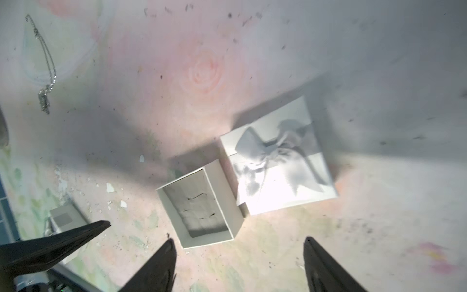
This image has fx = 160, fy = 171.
(1) How far is the silver bow at x=263, y=156 displaced sideways from the gripper fingers?
A. 0.02 m to the right
B. 0.02 m to the left
Solution: A
(2) Compute the depth of the silver bow at x=263, y=156 in camera coordinates.
A. 0.07 m
B. 0.25 m
C. 0.04 m
D. 0.14 m
Solution: D
